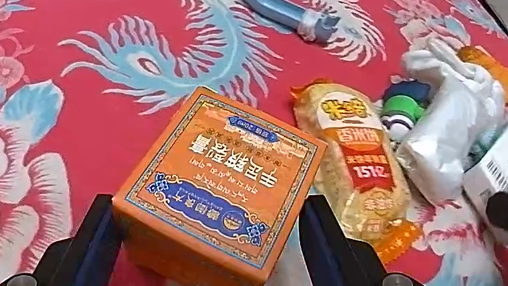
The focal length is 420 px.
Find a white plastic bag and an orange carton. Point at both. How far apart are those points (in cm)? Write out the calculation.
White plastic bag: at (467, 102), depth ≈ 19.4 cm
Orange carton: at (210, 208), depth ≈ 10.5 cm
Gap across the image ≈ 14.0 cm
Depth gap = 19.4 − 10.5 = 8.9 cm
Total distance = √(gap across the image² + depth gap²) = √(14.0² + 8.9²) = 16.6 cm
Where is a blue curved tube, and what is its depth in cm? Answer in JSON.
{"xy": [270, 5], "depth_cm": 26.7}
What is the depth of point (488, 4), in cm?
143.9
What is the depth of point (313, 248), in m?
0.100
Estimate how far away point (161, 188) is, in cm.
10.7
